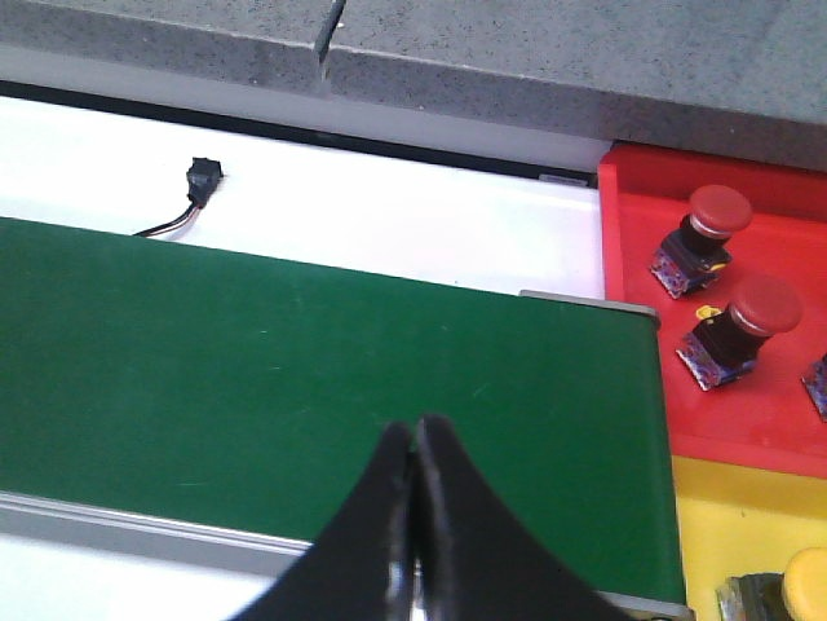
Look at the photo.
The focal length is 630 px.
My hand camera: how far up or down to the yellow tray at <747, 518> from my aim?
17.0 cm down.
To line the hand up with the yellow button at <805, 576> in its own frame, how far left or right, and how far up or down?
16.1 cm right, then 13.2 cm down.
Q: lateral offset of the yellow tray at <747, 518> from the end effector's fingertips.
18.3 cm right.
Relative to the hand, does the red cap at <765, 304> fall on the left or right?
Right.
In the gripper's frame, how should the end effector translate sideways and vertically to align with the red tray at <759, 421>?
20.9 cm right, then 13.8 cm down.
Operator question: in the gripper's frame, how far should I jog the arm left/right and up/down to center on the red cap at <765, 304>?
19.0 cm right, then 5.7 cm down.
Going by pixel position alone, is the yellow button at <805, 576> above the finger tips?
No.
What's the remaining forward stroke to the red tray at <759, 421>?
Roughly 24.4 cm.
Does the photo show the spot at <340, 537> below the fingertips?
Yes.
